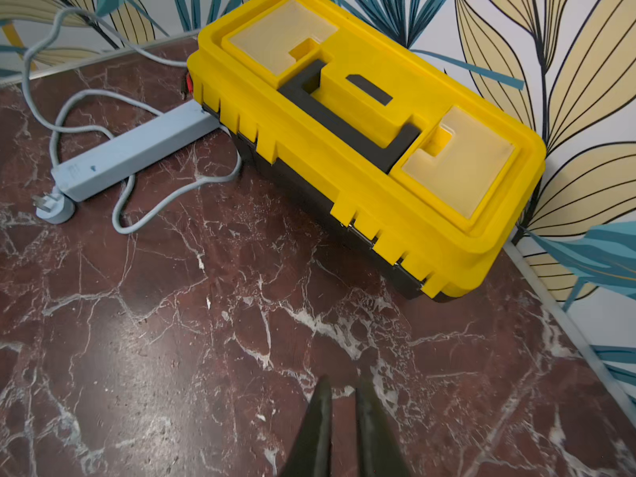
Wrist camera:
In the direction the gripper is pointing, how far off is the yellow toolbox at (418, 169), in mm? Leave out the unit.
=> 166
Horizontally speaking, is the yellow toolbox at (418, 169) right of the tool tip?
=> yes
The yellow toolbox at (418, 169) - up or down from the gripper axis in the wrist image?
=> up
